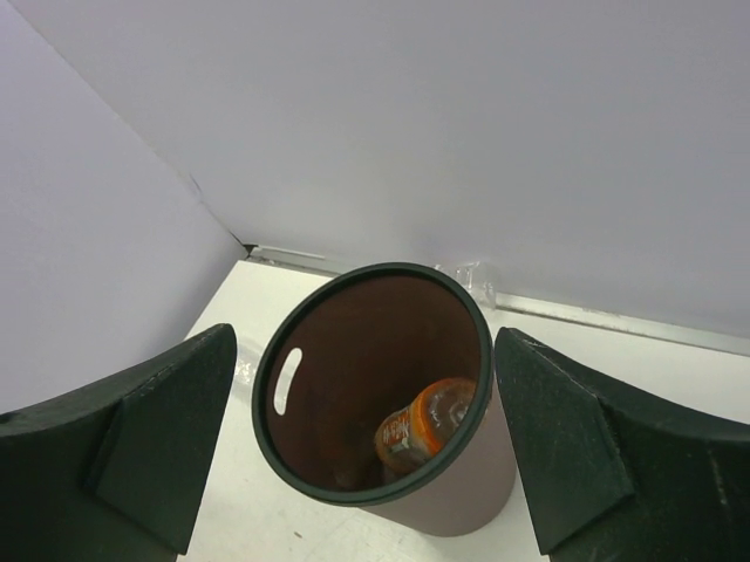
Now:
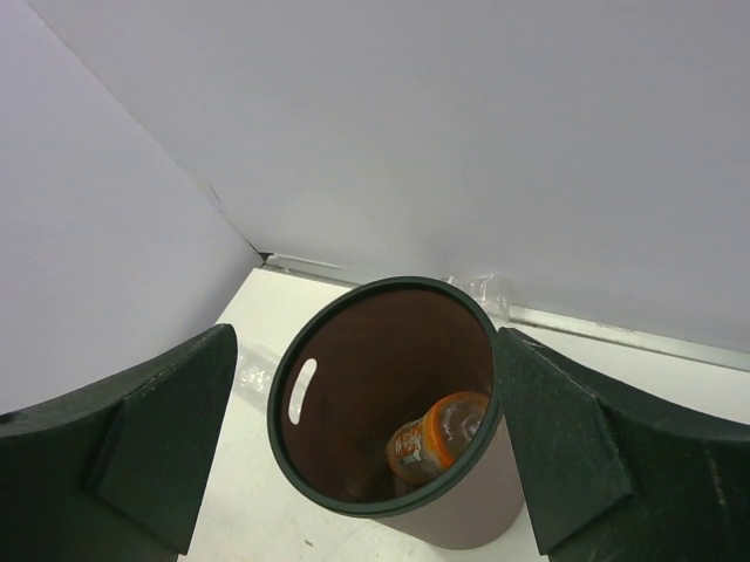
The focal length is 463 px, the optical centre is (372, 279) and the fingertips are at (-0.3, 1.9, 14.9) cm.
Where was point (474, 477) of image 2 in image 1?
[462, 461]
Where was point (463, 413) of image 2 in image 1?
[451, 400]
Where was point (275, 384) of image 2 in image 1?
[260, 375]
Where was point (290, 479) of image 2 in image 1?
[275, 470]
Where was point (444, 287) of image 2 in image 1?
[432, 273]
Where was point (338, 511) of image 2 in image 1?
[324, 500]
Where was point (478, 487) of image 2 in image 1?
[467, 473]
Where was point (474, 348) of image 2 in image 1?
[461, 335]
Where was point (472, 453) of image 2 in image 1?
[460, 438]
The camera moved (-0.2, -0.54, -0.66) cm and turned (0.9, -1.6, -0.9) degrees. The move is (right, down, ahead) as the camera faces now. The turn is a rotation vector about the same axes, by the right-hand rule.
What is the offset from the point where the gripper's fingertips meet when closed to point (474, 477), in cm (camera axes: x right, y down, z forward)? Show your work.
Match in image 1: (462, 461)
Lens distortion: small
With the camera's turn undone = (462, 461) rotated by (-0.9, 1.6, 0.9) degrees = (473, 472)
Disparity in y = 472 - 477 = -5 px, too small to triangulate
Estimated depth ~ 31.5 cm
Right of the camera = (x - centre x) * depth / focal length = (474 - 372) * 31.5 / 463 = 6.9 cm
Down from the camera = (y - centre y) * depth / focal length = (477 - 279) * 31.5 / 463 = 13.5 cm
From the fingertips = (right, down, depth) - fingertips = (6.9, 13.5, 31.5) - (-0.3, 1.9, 14.9) = (7.2, 11.6, 16.6) cm
Between the fingers? no
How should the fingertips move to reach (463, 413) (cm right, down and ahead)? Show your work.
Match in image 1: (451, 400)
Lens distortion: small
With the camera's turn undone = (451, 400) rotated by (-0.9, 1.6, 0.9) degrees = (463, 410)
Disparity in y = 410 - 413 = -3 px, too small to triangulate
Estimated depth ~ 36.5 cm
Right of the camera = (x - centre x) * depth / focal length = (463 - 372) * 36.5 / 463 = 7.2 cm
Down from the camera = (y - centre y) * depth / focal length = (413 - 279) * 36.5 / 463 = 10.6 cm
From the fingertips = (right, down, depth) - fingertips = (7.2, 10.6, 36.5) - (-0.3, 1.9, 14.9) = (7.5, 8.7, 21.6) cm
Between the fingers? no
